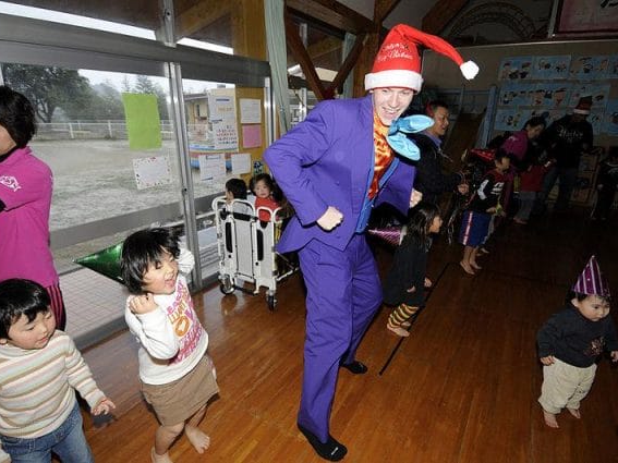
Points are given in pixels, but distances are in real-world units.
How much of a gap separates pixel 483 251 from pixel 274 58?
138 inches

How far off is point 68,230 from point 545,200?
23.6 feet

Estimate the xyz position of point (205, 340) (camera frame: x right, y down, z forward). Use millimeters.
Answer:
(-463, 486, 1565)

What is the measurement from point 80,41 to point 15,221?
1.34 m

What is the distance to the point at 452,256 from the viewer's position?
4445mm

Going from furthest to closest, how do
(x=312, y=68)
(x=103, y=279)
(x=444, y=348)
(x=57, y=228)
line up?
(x=312, y=68), (x=103, y=279), (x=444, y=348), (x=57, y=228)

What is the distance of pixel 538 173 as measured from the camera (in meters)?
5.53

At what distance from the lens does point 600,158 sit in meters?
6.93

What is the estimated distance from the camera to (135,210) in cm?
277

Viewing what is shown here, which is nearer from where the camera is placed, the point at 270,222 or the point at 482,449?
the point at 482,449

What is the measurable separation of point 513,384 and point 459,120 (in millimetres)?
6644

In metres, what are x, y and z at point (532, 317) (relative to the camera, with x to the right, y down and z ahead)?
(1.96, 0.76, 3.13)

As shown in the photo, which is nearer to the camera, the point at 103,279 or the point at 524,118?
the point at 103,279

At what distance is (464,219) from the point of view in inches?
148

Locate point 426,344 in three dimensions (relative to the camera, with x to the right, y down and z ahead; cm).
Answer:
(91, 87, 273)

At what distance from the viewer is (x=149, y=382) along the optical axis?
1.36m

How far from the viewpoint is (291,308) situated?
3.19 metres

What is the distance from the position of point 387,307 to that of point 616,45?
7.20m

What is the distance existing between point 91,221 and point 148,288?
1.55m

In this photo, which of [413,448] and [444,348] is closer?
[413,448]

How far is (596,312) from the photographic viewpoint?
177 cm

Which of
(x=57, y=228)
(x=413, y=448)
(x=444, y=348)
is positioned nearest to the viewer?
(x=413, y=448)

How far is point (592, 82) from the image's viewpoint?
268 inches
